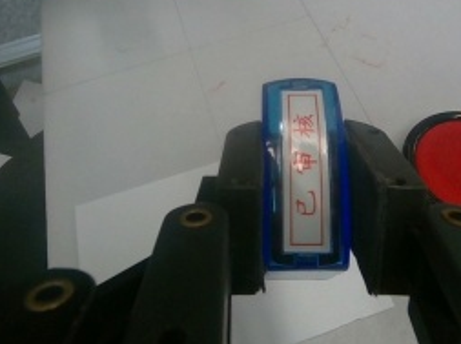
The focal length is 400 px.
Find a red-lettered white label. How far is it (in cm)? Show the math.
Location: (303, 122)
Endpoints: (307, 91), (307, 252)
Size in the image = 252 - 91 = 161 px
Real size ≈ 3.7 cm
Depth = focal length · real size / size in the image = 400 · 3.7 / 161 = 9.2 cm
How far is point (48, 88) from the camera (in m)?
0.276
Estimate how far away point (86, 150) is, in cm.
24.8
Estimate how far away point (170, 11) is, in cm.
30.6
